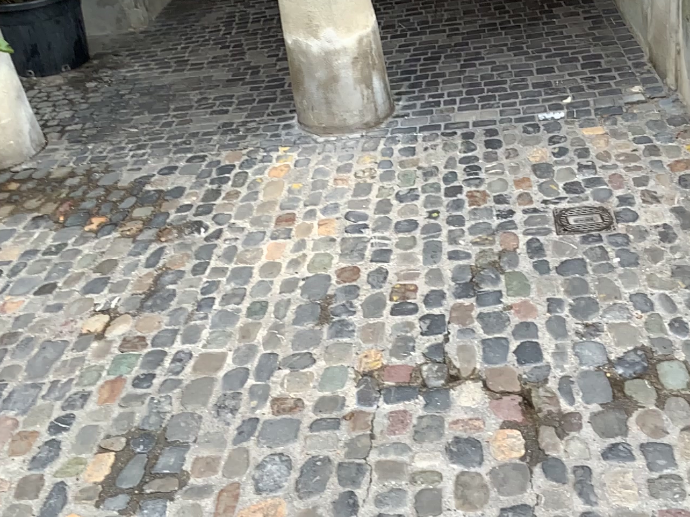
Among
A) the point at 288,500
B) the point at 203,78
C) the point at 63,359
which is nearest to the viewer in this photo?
the point at 288,500

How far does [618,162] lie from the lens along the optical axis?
323 cm

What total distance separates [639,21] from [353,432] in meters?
2.91

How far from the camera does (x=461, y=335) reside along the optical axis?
8.23 feet

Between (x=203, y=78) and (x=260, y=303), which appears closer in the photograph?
(x=260, y=303)

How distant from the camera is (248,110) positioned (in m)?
4.30

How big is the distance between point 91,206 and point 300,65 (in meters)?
1.08

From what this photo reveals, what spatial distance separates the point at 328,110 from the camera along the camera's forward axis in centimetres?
383

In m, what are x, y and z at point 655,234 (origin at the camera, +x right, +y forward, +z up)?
(1.02, 2.78, 0.08)

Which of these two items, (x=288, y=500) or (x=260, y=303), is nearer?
(x=288, y=500)

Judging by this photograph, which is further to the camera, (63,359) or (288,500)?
(63,359)

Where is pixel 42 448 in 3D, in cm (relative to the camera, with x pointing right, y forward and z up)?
(-81, 236, -51)

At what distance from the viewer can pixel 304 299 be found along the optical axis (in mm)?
2816

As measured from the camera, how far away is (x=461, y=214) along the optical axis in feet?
10.2

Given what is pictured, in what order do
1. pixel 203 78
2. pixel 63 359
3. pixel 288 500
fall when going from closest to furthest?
pixel 288 500 < pixel 63 359 < pixel 203 78

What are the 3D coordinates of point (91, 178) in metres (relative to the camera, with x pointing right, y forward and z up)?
(-1.13, 3.91, 0.36)

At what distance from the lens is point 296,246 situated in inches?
122

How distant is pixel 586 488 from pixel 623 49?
2839 millimetres

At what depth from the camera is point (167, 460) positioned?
7.38 feet

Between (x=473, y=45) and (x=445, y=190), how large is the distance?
1536mm

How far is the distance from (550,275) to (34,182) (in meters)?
2.44

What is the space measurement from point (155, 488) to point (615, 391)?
1.19m

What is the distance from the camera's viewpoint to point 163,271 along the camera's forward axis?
3113 millimetres
